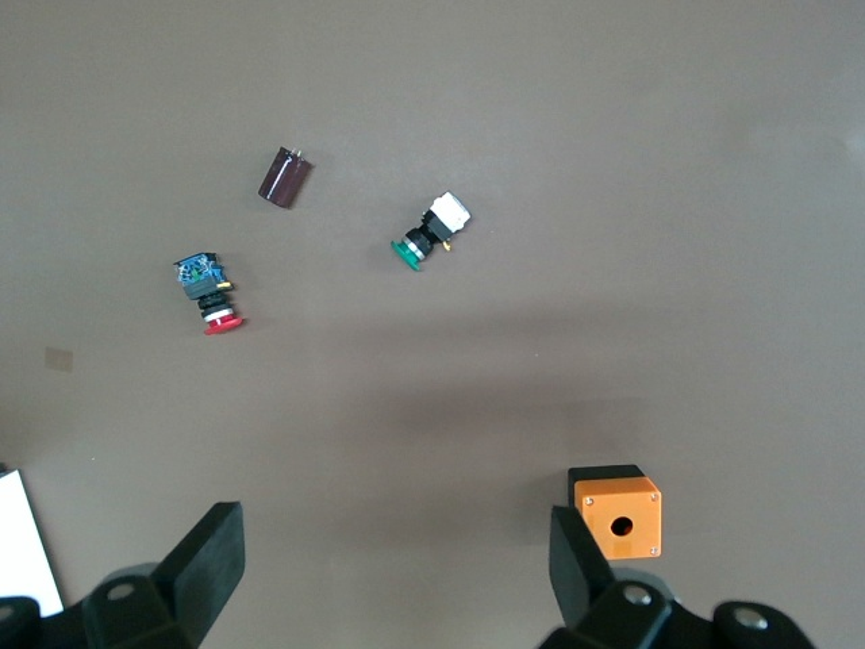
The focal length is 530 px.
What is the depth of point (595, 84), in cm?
49.9
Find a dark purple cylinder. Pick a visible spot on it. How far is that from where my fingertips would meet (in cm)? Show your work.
Where the fingertips would meet: pixel (401, 517), depth ≈ 16.4 cm
Dark purple cylinder: pixel (289, 169), depth ≈ 49.8 cm
Ahead = object depth - fingertip depth = 49.8 - 16.4 = 33.4 cm
Right of the fingertips ≈ -12.8 cm
Down from the fingertips ≈ -20.9 cm
Distance = √(ahead² + right² + down²) = √(33.4² + (-12.8)² + (-20.9)²) = 41.4 cm
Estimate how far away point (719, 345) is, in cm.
54.1
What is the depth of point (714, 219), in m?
0.52
